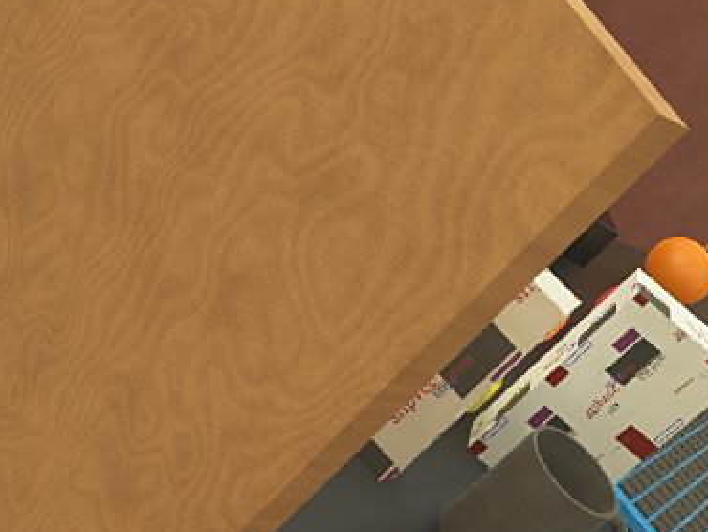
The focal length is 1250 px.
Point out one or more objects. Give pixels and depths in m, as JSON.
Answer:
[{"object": "keyboard", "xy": [693, 488], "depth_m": 1.110}, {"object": "mug", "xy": [532, 515], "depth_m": 0.779}]

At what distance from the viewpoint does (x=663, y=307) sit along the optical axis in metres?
0.86

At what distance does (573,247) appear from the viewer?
4.518ft

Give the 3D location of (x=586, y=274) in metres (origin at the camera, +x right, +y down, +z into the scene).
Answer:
(0.256, 0.010, 1.388)

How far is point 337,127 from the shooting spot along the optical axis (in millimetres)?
536

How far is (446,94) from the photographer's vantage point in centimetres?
49.6

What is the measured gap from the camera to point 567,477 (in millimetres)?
840

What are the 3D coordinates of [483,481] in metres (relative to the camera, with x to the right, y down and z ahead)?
(0.084, 0.141, 0.815)

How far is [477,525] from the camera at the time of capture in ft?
2.63

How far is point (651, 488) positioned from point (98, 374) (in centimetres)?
59.4

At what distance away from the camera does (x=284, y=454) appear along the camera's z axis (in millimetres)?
521

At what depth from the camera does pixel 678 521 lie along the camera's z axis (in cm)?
104.0
